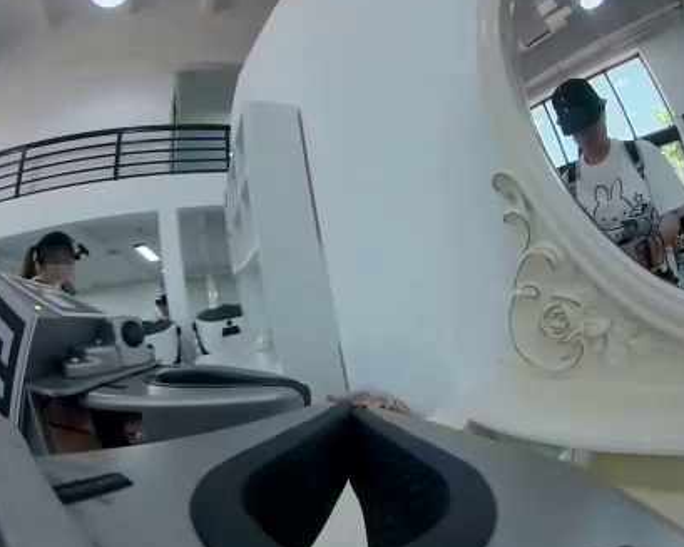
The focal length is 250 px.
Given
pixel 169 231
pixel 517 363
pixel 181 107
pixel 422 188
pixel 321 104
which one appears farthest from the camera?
pixel 181 107

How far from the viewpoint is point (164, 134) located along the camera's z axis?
309.2 centimetres

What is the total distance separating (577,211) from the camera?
236 millimetres

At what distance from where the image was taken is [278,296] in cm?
91.0

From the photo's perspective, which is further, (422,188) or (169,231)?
(169,231)

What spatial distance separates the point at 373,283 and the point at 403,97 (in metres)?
0.499

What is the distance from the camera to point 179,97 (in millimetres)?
3479

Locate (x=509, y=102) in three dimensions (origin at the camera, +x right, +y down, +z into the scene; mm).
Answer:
(238, -247, 279)

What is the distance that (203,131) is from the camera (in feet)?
10.880

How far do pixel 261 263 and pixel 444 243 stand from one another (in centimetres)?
64.7

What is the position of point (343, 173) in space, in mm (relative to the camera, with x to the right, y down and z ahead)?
(4, -332, 800)

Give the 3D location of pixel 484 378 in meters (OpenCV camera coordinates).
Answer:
(0.281, 0.212, 0.438)

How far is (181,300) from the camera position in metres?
2.709

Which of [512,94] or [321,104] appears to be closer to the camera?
[512,94]

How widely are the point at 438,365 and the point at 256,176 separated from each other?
2.995 ft

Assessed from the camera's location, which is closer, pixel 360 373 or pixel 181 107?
pixel 360 373

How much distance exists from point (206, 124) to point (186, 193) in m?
1.287

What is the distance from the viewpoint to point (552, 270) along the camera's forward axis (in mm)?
282

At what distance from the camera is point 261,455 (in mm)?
64

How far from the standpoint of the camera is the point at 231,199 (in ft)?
4.996

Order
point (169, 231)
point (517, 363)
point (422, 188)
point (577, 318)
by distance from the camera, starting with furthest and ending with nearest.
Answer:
1. point (169, 231)
2. point (422, 188)
3. point (517, 363)
4. point (577, 318)

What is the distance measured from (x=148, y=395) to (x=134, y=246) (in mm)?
4830

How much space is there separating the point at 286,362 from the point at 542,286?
0.816 metres
